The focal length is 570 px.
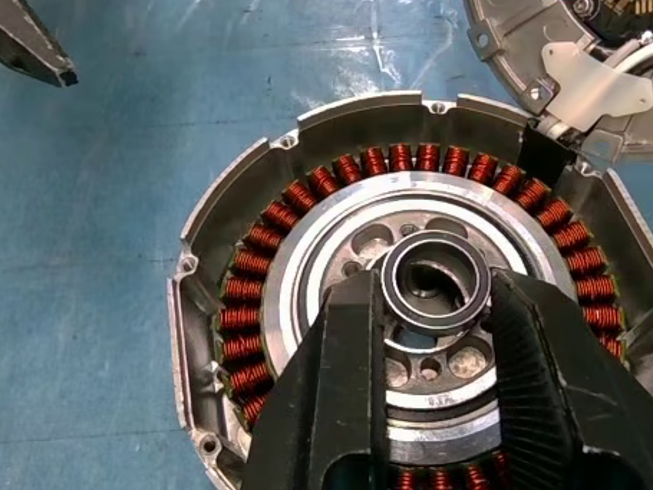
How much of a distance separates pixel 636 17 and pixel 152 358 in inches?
4.99

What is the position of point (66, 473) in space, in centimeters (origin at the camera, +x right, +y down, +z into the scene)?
(-5.5, 4.8, 12.4)

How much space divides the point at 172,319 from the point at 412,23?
0.131m

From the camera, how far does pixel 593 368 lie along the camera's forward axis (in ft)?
0.219

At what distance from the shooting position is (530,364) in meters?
0.075

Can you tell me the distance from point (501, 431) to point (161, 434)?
0.075 metres

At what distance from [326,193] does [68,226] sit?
0.076m

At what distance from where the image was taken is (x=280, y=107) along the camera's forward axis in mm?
171

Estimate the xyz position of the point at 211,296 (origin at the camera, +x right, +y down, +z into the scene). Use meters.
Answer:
(-0.022, 0.010, 0.113)

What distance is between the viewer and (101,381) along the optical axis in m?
0.134

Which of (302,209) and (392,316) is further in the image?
(302,209)

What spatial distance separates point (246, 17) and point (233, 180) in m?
0.099

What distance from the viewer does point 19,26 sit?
10.4cm

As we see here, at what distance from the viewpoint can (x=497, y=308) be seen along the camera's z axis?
0.299 feet

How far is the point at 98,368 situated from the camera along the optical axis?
13.5 centimetres

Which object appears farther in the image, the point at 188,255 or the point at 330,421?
the point at 188,255

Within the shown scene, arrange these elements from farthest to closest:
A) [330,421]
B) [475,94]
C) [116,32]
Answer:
[116,32], [475,94], [330,421]

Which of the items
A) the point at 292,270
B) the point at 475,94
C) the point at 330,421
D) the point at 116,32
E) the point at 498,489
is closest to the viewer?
the point at 330,421

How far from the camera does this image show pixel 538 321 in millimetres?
77

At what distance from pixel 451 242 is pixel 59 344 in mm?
96

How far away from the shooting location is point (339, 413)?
0.205 ft

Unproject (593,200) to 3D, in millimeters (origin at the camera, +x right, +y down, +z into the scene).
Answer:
(55, -9, 113)
